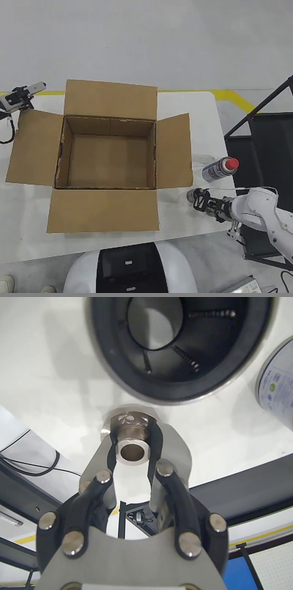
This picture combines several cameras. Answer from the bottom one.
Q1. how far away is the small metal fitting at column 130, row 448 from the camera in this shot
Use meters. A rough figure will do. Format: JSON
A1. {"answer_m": 0.12}

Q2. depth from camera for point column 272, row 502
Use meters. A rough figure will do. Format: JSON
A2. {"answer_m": 0.66}

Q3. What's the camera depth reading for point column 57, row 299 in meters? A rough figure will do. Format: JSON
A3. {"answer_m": 0.08}

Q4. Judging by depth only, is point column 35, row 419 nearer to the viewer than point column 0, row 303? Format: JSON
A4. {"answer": false}

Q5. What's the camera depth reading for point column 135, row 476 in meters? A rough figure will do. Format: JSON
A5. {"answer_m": 0.19}

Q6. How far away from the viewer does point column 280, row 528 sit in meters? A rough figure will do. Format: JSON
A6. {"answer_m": 1.88}

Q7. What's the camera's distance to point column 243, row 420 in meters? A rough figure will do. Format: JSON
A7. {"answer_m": 0.14}

